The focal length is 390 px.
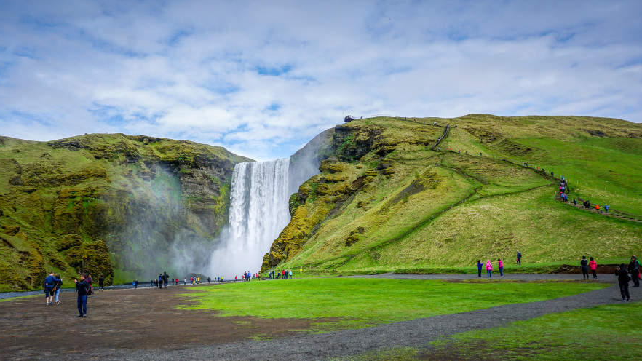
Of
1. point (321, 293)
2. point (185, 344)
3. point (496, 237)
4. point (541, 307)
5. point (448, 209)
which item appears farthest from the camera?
point (448, 209)

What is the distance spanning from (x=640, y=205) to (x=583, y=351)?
5733cm

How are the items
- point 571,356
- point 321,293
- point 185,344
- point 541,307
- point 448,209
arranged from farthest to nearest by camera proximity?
point 448,209, point 321,293, point 541,307, point 185,344, point 571,356

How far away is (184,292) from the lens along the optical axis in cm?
4175

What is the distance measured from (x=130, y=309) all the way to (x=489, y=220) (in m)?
47.9

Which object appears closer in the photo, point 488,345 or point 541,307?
point 488,345

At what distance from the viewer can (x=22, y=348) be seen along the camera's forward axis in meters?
12.7

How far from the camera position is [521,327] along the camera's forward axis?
1366cm

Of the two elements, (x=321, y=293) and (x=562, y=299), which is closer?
(x=562, y=299)

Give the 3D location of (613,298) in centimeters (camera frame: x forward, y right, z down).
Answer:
(1943, 1421, 577)

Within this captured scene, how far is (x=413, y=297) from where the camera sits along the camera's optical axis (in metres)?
24.9

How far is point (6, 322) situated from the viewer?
19237mm

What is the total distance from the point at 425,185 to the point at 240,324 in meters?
63.6

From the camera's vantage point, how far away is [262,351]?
11.4 meters

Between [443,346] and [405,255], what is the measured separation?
1821 inches

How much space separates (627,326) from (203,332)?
14786 mm

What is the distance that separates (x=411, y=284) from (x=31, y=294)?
48368 mm

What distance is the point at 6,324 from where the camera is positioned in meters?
18.2

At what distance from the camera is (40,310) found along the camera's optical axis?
2480 centimetres

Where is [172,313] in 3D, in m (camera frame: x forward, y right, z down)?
(21.95, -8.50, 7.62)

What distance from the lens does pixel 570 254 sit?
42.3 meters

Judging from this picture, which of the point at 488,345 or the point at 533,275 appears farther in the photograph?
the point at 533,275

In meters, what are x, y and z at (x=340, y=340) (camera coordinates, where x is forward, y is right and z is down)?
(12.57, 0.61, 5.19)
